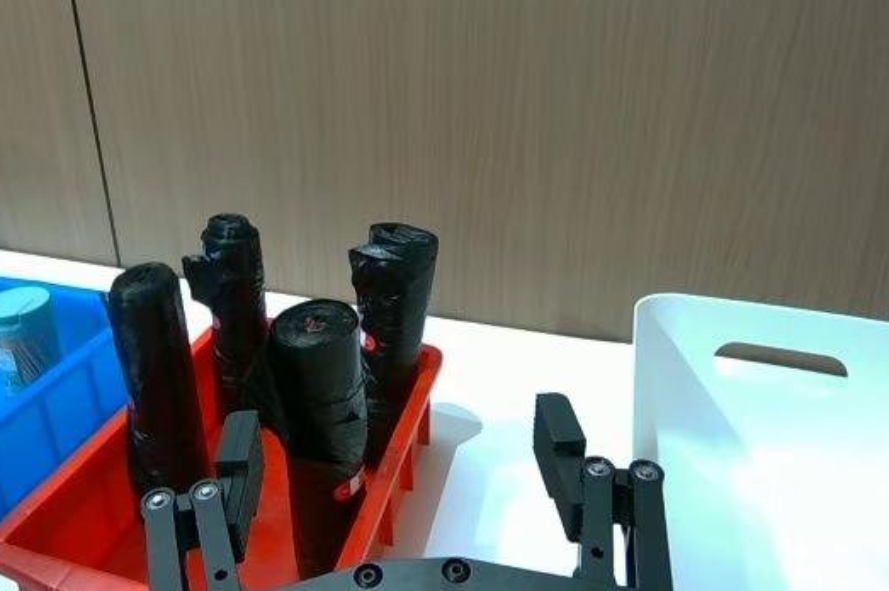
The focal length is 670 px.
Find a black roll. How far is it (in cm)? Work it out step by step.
Pixel: (169, 457)
Edges: (126, 383), (193, 374)
Span in the image = √((193 - 126)² + (383 - 374)²) = 68 px
Actual span ≈ 3.7 cm
Distance from the camera = focal length × actual span / span in the image = 670 × 3.7 / 68 = 36.5 cm
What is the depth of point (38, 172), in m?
0.75
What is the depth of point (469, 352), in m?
0.60
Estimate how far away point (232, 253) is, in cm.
44.7
